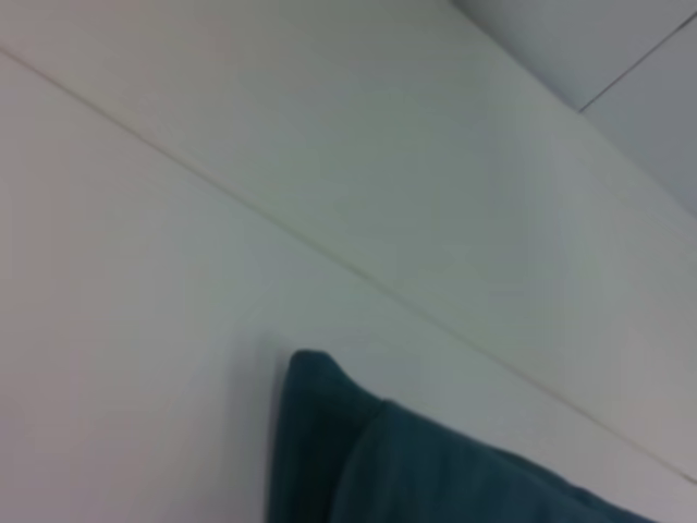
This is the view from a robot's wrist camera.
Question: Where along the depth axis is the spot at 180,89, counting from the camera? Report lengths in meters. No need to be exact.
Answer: I'd say 0.32 m.

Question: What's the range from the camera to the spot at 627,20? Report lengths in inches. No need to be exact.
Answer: The spot at 627,20 sits about 32 in away.

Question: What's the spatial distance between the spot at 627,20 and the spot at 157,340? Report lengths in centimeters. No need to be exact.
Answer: That's roughly 78 cm.

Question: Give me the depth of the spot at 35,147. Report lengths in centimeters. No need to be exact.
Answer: 24 cm or so.

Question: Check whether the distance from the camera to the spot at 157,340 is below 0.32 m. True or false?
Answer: True

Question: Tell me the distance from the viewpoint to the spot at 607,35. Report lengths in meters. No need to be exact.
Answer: The camera is 0.82 m from the spot at 607,35.

